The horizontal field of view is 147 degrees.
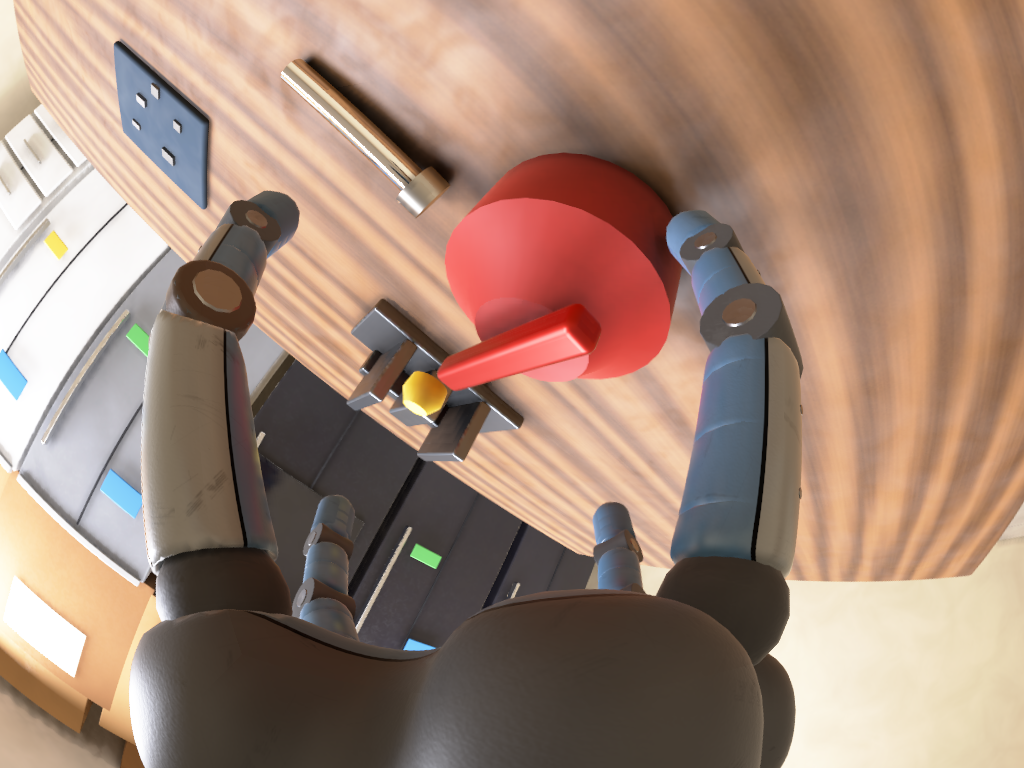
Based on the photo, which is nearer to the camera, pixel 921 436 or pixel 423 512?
pixel 921 436

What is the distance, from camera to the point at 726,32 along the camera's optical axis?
86mm

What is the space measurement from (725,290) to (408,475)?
2.320 meters

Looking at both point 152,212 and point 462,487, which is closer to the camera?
point 152,212

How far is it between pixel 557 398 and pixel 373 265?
0.186 m

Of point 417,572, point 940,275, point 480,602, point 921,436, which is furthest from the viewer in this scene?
point 480,602

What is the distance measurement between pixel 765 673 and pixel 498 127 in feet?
0.688

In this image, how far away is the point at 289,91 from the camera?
17.1 cm

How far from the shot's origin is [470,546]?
7.402 feet

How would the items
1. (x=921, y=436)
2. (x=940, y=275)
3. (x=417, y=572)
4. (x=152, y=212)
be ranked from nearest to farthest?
(x=940, y=275) → (x=921, y=436) → (x=152, y=212) → (x=417, y=572)

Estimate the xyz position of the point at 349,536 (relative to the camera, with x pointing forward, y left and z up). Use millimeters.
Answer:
(189, 86, -80)

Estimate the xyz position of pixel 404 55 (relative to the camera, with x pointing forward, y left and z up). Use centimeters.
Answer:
(13.8, 5.0, 15.4)

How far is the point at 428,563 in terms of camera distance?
2021 mm

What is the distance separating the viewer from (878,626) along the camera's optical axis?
148.4 centimetres

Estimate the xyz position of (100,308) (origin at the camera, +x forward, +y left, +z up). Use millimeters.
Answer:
(1157, 1964, 360)

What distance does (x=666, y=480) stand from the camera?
0.380 m

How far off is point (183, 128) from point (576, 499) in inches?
24.81

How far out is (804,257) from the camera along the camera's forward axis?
0.466 feet

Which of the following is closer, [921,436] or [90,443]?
[921,436]

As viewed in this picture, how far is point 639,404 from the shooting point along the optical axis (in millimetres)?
294

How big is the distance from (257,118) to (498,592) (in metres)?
2.611

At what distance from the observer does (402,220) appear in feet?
0.775

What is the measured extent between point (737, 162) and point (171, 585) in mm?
202
